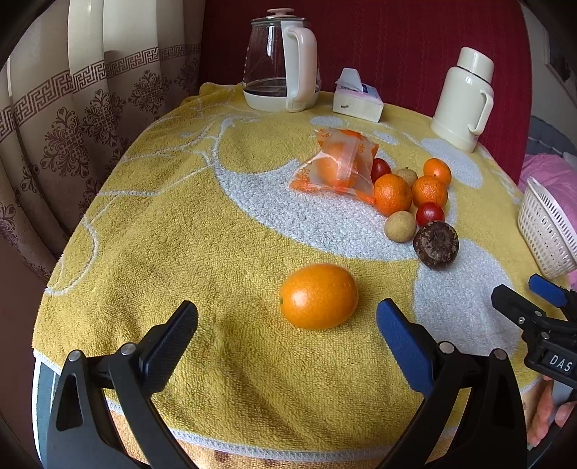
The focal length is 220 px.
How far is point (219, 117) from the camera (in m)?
0.316
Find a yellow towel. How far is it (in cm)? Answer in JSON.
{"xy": [199, 217], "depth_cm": 18.1}
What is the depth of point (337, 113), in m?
0.362
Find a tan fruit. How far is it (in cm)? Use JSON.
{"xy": [399, 225], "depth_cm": 16.1}
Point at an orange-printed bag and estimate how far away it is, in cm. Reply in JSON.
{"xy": [341, 168], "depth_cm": 18.2}
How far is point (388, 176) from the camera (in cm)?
17.7
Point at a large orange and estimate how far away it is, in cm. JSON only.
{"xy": [319, 297], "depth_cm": 10.8}
